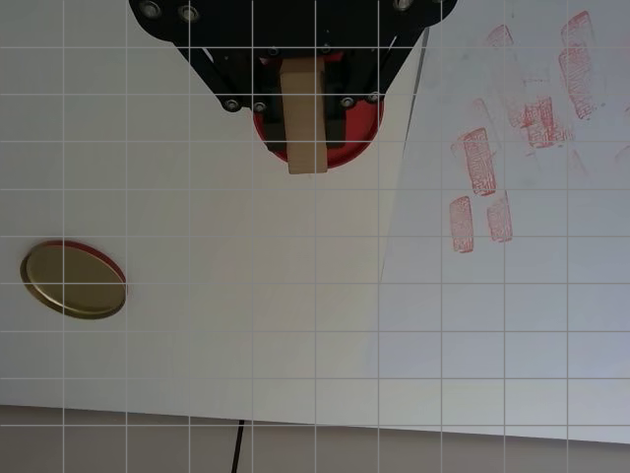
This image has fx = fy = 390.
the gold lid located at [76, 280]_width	6.5 cm
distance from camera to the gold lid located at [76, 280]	24.7 cm
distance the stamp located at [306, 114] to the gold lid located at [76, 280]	19.1 cm
